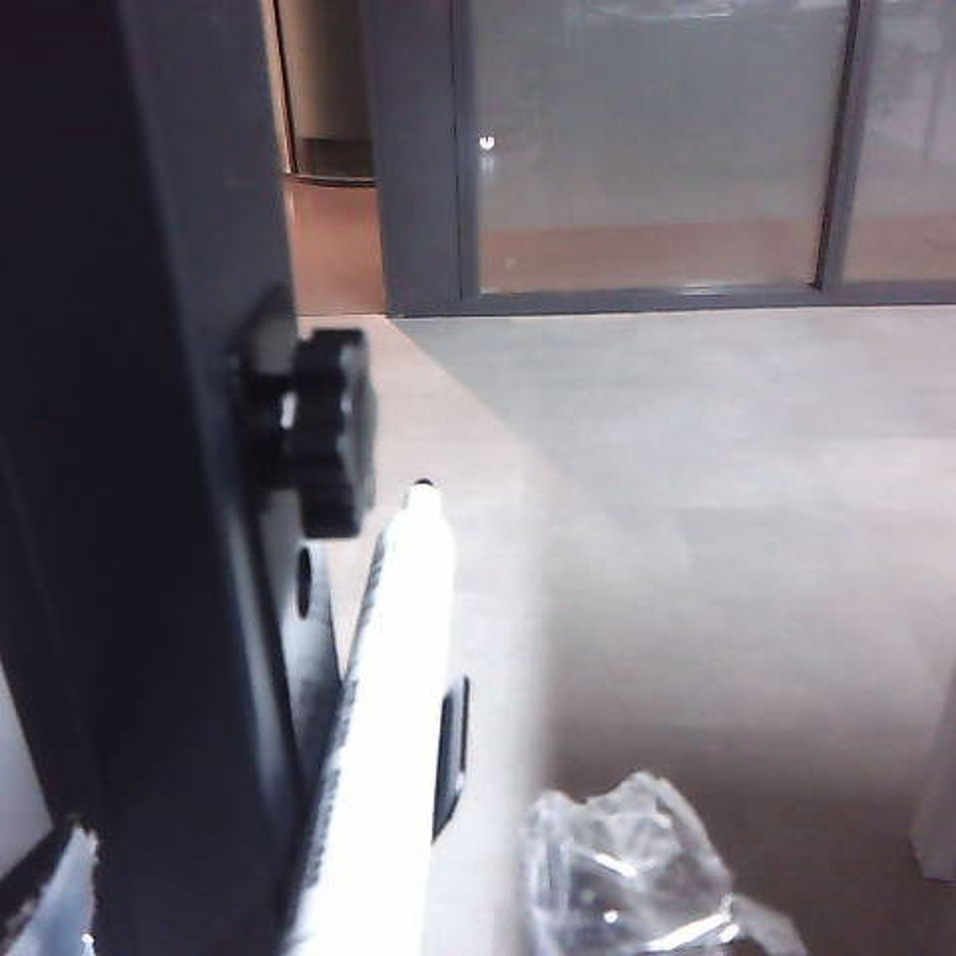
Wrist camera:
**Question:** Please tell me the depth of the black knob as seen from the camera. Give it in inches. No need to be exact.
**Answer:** 4

